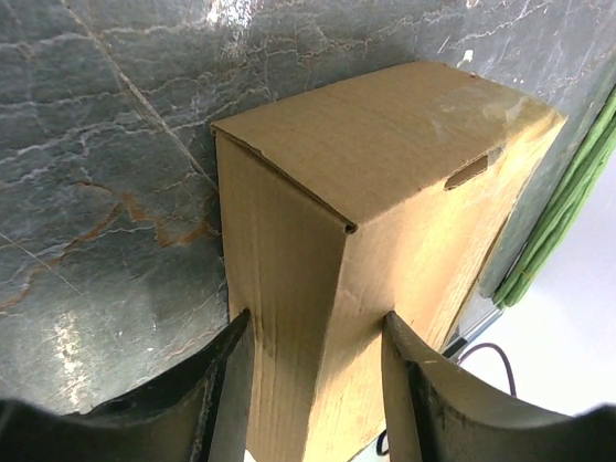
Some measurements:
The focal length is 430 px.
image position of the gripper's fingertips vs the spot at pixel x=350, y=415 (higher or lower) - higher
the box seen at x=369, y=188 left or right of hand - right
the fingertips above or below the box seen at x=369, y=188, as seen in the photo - below
